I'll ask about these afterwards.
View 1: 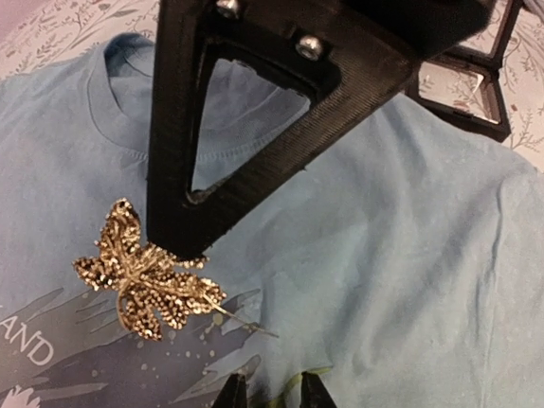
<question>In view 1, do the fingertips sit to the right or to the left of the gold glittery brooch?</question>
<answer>right</answer>
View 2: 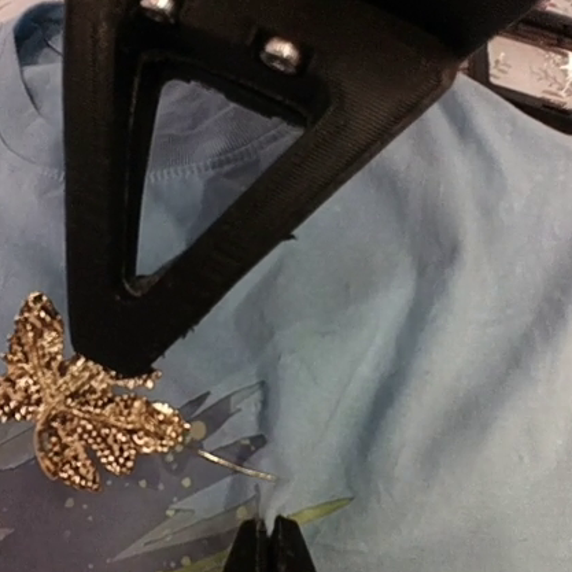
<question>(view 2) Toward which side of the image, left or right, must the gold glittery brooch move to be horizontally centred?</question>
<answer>right</answer>
